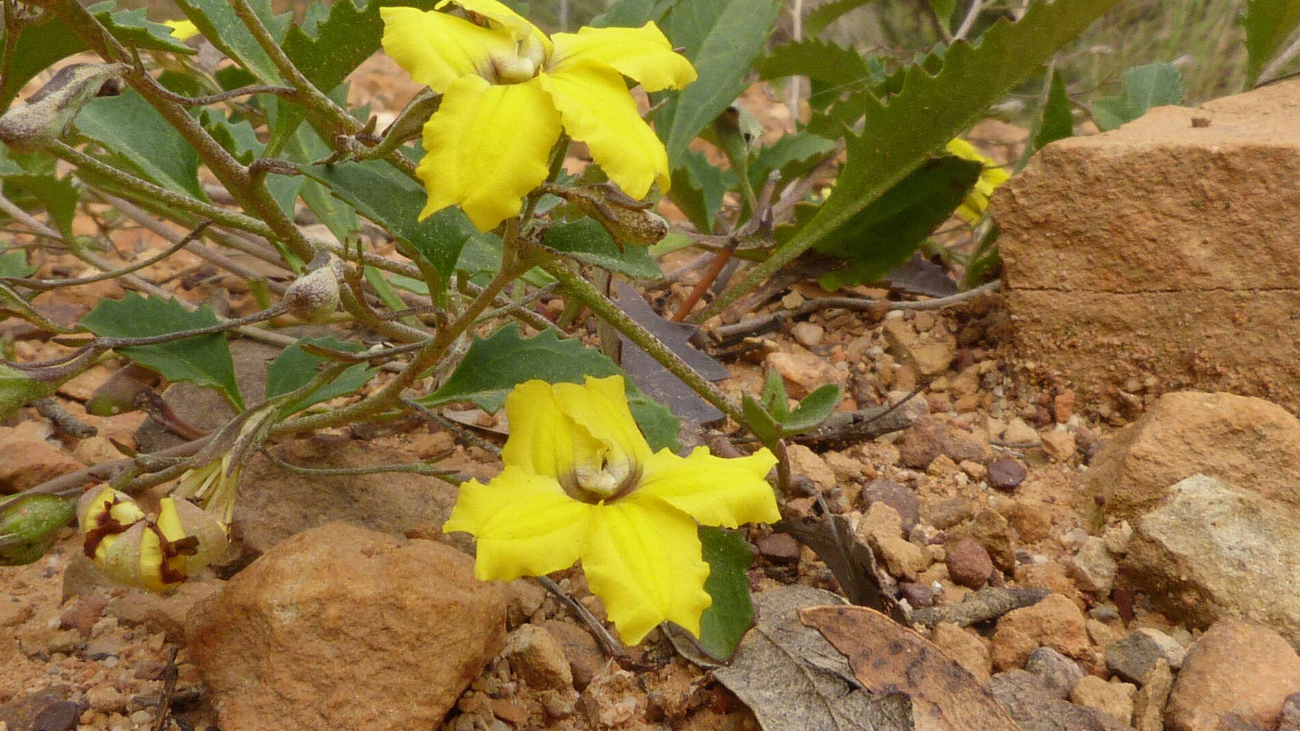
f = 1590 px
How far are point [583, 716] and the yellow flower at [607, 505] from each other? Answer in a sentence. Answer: Between point [583, 716] and the yellow flower at [607, 505], the distance is 28mm.
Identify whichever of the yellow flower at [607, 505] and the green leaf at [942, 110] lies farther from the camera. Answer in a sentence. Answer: Between the green leaf at [942, 110] and the yellow flower at [607, 505], the one that lies farther from the camera is the green leaf.
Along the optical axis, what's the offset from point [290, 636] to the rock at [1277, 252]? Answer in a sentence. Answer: The camera's distance to the rock at [1277, 252] is greater than its distance to point [290, 636] by 51mm.
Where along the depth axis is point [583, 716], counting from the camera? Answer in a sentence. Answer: The camera is separated from point [583, 716] by 153mm.
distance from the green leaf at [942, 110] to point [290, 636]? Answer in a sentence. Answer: The green leaf at [942, 110] and point [290, 636] sit about 97mm from each other.
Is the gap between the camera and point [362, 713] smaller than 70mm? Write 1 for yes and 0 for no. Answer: 0
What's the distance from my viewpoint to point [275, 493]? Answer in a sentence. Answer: The depth of point [275, 493] is 175mm.
